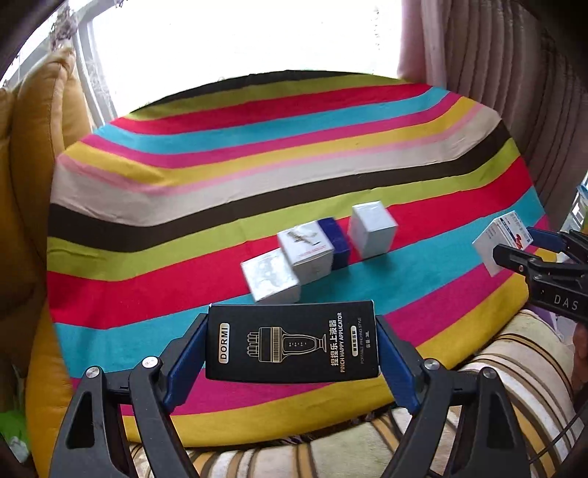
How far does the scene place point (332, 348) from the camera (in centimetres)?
9.4

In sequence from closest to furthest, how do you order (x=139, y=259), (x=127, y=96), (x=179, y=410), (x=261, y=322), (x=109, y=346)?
(x=261, y=322) < (x=179, y=410) < (x=109, y=346) < (x=139, y=259) < (x=127, y=96)

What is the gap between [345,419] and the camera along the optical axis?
145 mm

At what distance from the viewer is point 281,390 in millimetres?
162

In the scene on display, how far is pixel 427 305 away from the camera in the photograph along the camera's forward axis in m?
0.195

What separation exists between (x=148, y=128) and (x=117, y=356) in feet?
1.445

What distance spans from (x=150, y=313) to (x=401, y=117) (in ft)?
2.029

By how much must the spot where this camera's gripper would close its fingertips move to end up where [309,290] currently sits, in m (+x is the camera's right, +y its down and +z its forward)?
(0.019, 0.000, 0.087)

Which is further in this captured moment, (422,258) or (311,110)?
(311,110)

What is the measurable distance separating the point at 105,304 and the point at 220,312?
8.97 inches

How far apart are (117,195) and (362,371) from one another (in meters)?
0.370

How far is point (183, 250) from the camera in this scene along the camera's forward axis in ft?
0.854

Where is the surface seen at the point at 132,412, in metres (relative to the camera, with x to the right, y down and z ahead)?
(-0.155, 0.155, 0.141)

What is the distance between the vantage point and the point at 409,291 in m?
0.207

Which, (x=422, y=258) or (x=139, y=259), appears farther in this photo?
(x=139, y=259)

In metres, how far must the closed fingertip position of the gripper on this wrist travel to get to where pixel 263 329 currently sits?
0.033

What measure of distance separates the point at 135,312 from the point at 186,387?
19.4 cm

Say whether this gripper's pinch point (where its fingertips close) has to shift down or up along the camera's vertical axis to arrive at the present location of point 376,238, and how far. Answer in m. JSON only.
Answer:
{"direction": "up", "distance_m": 0.051}

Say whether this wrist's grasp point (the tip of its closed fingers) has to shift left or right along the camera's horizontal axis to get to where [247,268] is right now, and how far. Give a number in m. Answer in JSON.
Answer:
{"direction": "left", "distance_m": 0.037}

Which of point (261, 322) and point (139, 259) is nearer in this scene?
point (261, 322)

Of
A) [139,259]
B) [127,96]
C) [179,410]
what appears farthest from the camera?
[127,96]

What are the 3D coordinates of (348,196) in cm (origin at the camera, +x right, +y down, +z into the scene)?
(8.1, -8.1, 30.0)

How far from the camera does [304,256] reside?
19.3 cm

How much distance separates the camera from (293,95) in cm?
44.1

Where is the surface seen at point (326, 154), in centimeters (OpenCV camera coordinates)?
(6.6, -17.8, 37.5)

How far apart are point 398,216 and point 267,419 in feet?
0.895

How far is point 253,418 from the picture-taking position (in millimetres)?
148
